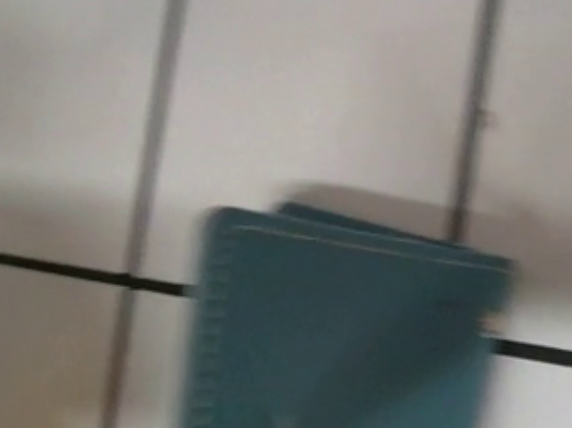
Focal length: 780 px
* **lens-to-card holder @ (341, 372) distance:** 14.2 centimetres
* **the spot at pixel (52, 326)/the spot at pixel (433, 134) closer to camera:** the spot at pixel (433, 134)
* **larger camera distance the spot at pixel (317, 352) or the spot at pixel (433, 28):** the spot at pixel (433, 28)
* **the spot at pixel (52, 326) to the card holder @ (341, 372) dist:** 14.1 centimetres
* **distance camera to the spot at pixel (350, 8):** 21.9 centimetres
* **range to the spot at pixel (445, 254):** 16.6 centimetres
